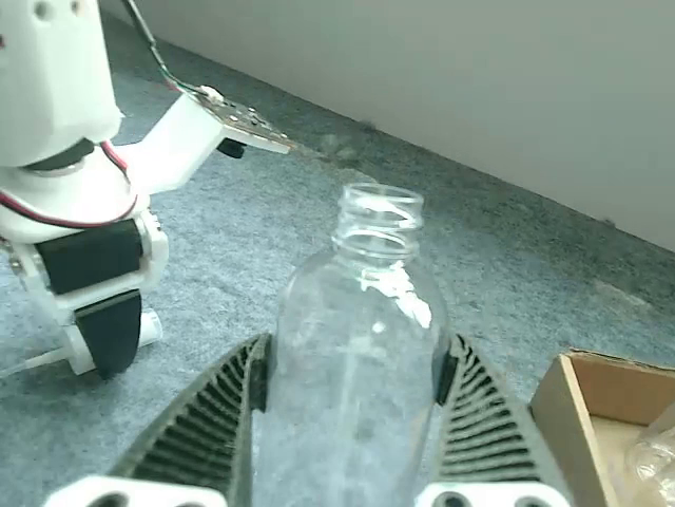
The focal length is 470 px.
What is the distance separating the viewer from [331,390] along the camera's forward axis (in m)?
0.112

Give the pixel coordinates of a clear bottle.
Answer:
(364,305)

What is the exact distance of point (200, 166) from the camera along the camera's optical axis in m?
0.385

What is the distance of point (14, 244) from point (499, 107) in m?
0.389

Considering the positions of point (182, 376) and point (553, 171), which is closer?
point (182, 376)

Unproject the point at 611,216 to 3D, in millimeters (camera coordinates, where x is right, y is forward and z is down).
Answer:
(231, 423, -33)

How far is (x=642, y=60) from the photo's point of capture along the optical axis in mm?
359

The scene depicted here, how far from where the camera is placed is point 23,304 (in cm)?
25.2

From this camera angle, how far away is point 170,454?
81 millimetres

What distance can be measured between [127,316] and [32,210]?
5.8cm

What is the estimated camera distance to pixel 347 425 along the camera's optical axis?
0.369ft

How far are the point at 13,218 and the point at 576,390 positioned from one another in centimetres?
23.3

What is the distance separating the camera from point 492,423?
94 mm

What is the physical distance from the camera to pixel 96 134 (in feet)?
0.516

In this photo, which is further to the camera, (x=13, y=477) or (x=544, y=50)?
(x=544, y=50)

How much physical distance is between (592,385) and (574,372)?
0.046 ft

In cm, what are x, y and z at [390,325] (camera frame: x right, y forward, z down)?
(0.9, 11.0, 1.7)

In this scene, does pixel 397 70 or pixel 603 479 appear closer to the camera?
pixel 603 479
